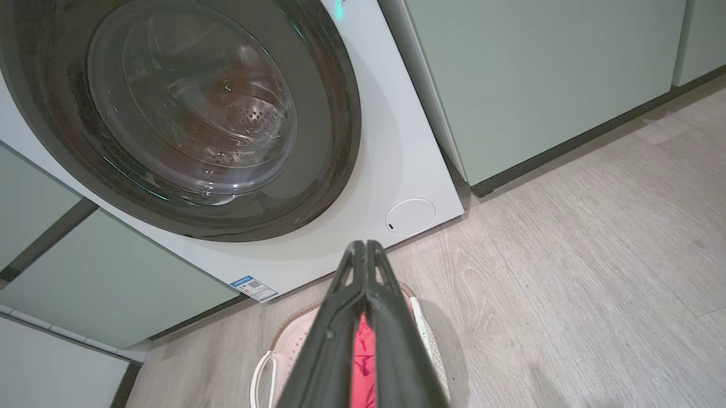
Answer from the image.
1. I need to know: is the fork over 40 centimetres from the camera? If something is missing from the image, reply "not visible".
not visible
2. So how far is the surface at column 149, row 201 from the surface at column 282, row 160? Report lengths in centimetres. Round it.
Around 26 centimetres, point to point.
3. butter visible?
no
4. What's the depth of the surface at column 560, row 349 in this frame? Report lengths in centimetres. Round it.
Around 42 centimetres.
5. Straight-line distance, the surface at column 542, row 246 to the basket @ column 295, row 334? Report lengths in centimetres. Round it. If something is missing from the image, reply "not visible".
About 51 centimetres, straight-line.
